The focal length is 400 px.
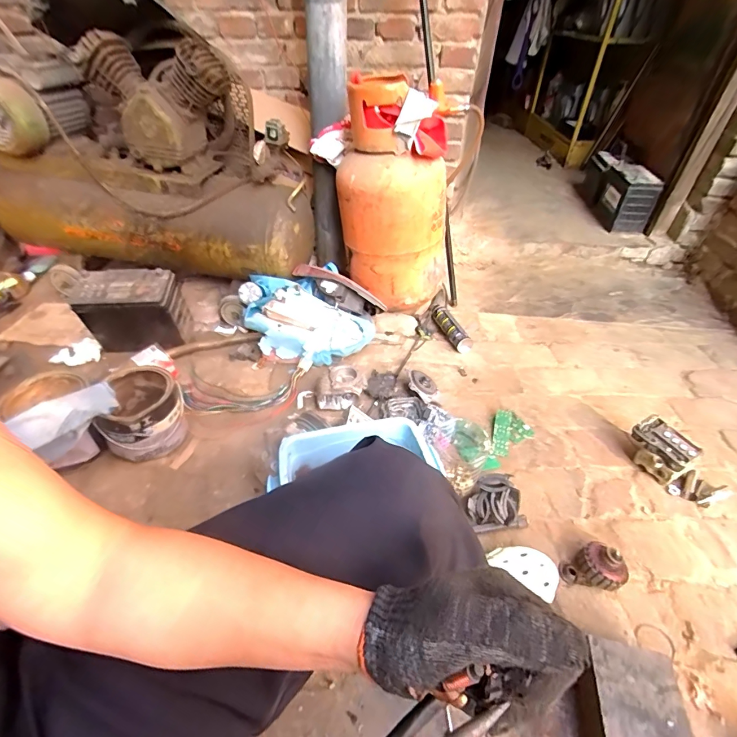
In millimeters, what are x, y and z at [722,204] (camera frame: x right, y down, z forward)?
(1141, -528, 1297)

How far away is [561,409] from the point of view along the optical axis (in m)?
1.034

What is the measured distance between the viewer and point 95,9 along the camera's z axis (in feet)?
3.402

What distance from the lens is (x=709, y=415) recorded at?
0.999 meters

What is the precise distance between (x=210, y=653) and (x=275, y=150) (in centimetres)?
121.9

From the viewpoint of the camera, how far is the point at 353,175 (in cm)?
106.8

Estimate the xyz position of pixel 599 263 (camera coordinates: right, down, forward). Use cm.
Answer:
(88.9, -40.5, 154.9)

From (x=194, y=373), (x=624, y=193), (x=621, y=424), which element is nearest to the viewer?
(x=621, y=424)

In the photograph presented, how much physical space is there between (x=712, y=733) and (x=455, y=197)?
63.08 inches

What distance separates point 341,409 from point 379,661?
0.803m

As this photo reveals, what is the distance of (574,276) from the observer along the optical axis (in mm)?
1536

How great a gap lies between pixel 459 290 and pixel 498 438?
0.725 meters

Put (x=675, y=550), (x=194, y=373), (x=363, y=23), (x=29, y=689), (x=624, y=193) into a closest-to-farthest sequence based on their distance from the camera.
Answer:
(x=29, y=689), (x=675, y=550), (x=194, y=373), (x=363, y=23), (x=624, y=193)

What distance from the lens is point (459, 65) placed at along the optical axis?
4.299ft

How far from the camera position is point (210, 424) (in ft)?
3.235

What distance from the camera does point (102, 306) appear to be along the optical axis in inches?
40.25

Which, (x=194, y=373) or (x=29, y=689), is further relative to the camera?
(x=194, y=373)

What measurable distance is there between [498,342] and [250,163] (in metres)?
0.990

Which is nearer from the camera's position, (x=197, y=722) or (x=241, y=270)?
(x=197, y=722)

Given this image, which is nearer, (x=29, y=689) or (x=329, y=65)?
(x=29, y=689)

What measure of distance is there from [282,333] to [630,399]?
946mm

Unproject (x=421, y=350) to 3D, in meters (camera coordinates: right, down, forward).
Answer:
(0.162, -0.055, 1.237)

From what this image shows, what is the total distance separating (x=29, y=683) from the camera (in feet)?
0.940
